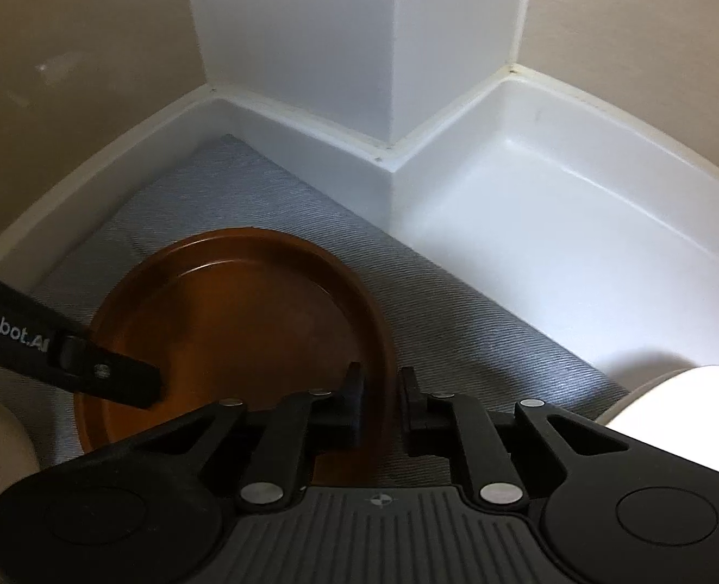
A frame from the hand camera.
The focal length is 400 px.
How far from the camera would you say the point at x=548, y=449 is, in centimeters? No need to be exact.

Around 7 centimeters

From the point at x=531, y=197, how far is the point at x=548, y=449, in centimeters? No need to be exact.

Around 22 centimeters

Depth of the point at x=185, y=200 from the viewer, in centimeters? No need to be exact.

Around 23 centimeters

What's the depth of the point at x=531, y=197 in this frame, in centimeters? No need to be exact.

Around 25 centimeters

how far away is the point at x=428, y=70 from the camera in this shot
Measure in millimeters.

Around 175 millimeters

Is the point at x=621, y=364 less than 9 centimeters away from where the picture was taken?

No

